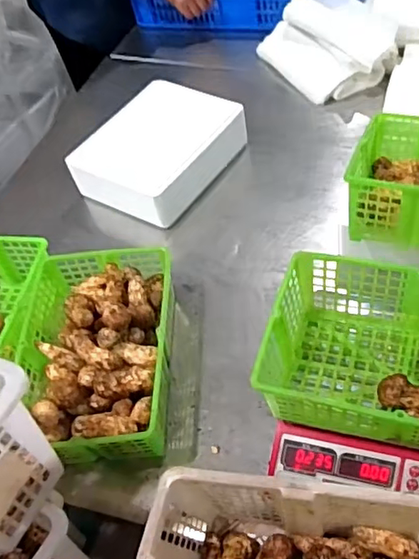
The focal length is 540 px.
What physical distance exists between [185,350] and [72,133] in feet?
2.120

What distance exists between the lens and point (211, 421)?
2.637 feet

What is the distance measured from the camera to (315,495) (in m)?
0.540

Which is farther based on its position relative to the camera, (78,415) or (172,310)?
(172,310)

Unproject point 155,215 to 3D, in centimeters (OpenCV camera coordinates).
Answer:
(-9.4, -10.9, 106.3)

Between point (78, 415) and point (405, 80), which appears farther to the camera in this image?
point (405, 80)

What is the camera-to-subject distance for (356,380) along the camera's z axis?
0.686 meters

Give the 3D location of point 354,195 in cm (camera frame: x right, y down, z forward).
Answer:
(21.9, -12.2, 82.5)

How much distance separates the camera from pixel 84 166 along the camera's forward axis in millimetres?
1104

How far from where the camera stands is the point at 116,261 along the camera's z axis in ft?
3.052

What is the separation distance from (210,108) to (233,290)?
0.406 m

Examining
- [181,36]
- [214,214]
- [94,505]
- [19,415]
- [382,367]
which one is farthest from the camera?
[181,36]

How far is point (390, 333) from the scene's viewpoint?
72.8cm

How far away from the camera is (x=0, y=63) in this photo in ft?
7.202

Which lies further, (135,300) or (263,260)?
(263,260)

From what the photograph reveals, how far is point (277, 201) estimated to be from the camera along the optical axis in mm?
1100

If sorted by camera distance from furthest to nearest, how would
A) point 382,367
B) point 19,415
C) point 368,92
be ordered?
point 368,92
point 382,367
point 19,415

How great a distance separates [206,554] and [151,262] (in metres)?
0.474

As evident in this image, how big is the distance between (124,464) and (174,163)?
570 mm

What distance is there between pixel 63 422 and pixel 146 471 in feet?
0.434

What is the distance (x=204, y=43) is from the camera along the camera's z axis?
59.11 inches

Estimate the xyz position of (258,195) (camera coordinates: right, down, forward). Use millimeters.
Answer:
(103, -162, 1132)

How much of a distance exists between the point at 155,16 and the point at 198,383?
109.6cm
